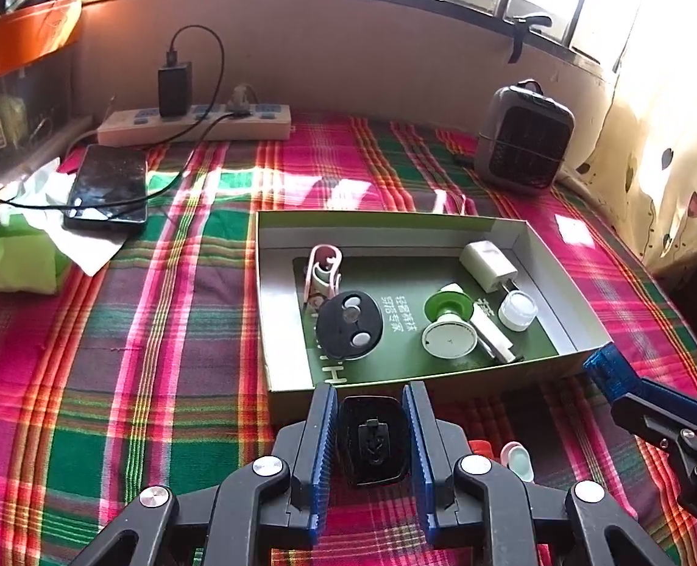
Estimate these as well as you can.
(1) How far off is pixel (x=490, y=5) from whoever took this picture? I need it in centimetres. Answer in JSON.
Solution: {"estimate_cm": 47.1}
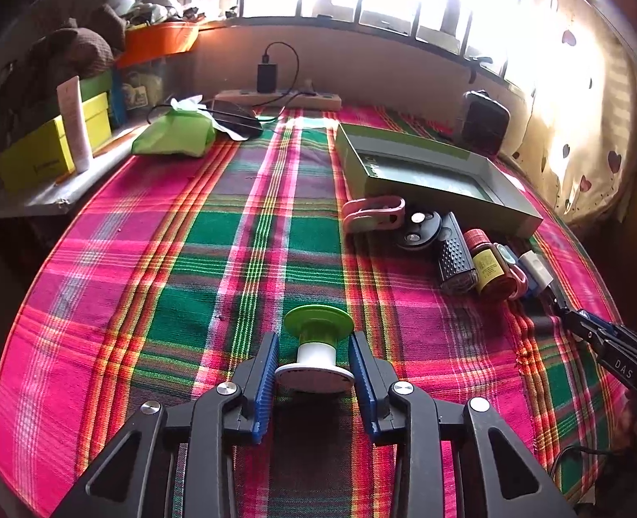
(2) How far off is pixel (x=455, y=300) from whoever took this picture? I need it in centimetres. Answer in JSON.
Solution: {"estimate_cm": 16.2}
